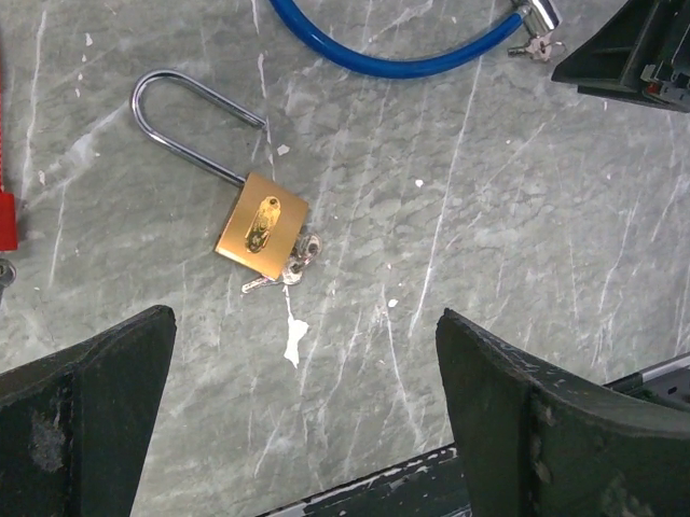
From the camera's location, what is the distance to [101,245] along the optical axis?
0.884ft

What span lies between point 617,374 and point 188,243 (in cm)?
45.6

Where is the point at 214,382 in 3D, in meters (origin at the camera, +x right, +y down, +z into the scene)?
(-0.088, 0.083, 0.307)

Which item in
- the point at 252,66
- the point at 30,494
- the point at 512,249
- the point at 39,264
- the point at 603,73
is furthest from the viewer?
the point at 512,249

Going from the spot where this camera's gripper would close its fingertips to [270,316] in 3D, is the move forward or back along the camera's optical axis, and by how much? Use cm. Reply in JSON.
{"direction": "forward", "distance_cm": 17.2}

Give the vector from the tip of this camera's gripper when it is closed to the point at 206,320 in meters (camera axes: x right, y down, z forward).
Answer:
(-0.078, 0.022, 0.152)

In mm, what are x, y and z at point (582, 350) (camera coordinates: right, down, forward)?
(235, 91, 469)

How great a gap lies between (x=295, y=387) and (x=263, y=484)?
7.3 cm

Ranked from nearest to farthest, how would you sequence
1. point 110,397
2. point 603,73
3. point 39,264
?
1. point 110,397
2. point 39,264
3. point 603,73

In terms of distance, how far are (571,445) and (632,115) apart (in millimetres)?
504

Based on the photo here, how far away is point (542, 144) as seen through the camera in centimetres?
42.2

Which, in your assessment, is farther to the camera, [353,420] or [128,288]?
[353,420]

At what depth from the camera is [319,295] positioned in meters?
0.336

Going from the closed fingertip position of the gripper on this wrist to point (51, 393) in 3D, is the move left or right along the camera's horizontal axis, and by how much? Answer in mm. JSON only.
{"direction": "left", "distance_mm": 39}

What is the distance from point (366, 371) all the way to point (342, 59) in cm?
22.7

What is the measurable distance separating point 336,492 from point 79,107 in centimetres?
32.0

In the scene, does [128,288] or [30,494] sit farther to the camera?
[128,288]

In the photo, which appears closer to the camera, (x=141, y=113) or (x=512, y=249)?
(x=141, y=113)

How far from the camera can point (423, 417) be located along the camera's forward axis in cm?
38.8

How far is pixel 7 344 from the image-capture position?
0.252 meters

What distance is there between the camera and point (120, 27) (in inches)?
10.41

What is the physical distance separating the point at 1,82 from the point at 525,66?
0.384 meters

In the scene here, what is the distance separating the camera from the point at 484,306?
1.335 ft

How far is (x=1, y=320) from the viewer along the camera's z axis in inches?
9.83

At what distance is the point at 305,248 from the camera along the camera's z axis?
0.327 metres

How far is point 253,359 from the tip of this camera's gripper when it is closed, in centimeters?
18.4

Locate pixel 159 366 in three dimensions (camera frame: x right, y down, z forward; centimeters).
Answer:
(-5.4, 3.1, 13.2)
